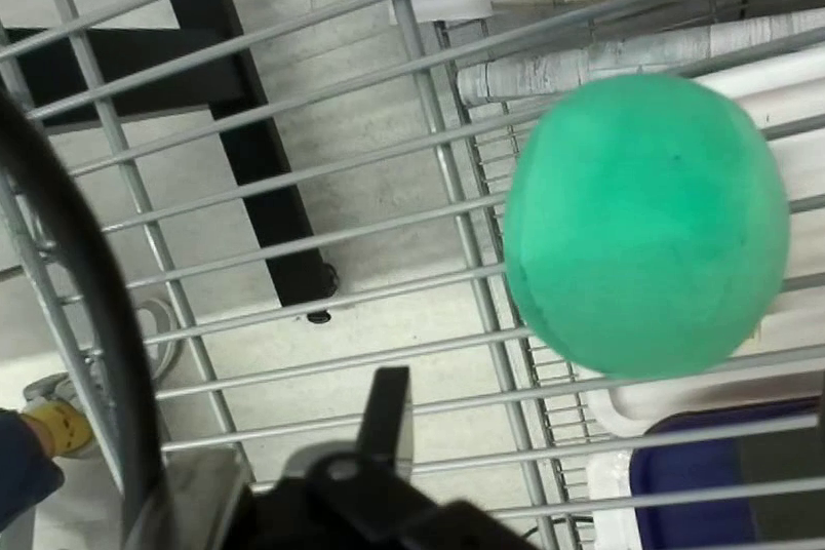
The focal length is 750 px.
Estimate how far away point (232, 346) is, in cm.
111.5
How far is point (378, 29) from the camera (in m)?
0.918
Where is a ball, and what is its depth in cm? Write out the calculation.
Position in the image: (649, 227)
Endpoints: (646, 74), (646, 380)
Apparent size = 380 - 74 = 306 px
Physical size ~ 6.9 cm
Depth = focal length * physical size / apparent size = 750 * 6.9 / 306 = 16.9 cm
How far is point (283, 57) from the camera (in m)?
0.951
